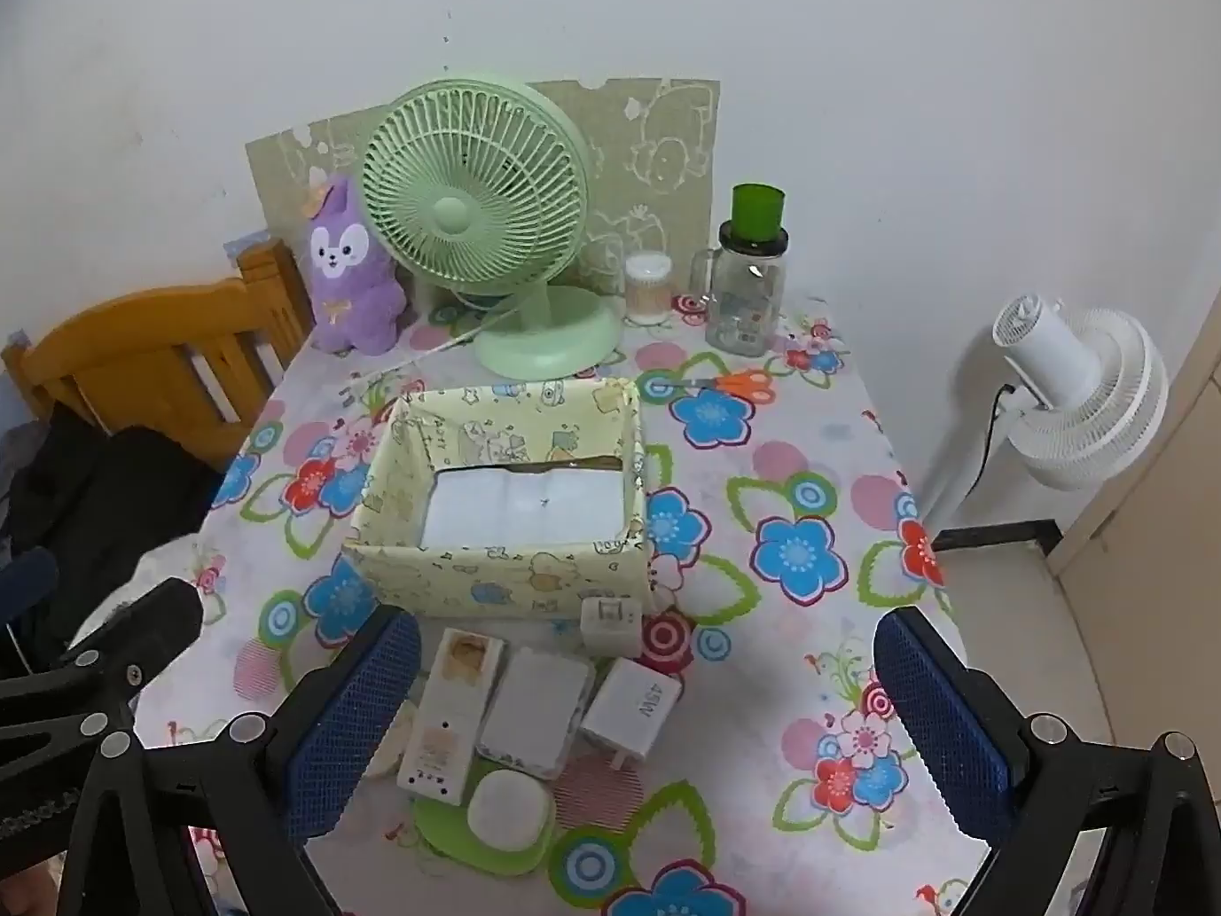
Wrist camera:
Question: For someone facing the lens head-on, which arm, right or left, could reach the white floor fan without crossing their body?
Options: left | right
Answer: left

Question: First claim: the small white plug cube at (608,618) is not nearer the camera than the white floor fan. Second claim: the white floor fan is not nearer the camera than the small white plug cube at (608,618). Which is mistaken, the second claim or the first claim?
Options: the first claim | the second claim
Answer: the first claim

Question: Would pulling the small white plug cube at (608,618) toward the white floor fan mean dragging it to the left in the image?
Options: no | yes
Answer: no

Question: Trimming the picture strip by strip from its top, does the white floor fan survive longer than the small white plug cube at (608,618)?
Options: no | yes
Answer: no

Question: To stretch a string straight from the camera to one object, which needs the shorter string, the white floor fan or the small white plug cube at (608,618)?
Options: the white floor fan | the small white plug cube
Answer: the small white plug cube

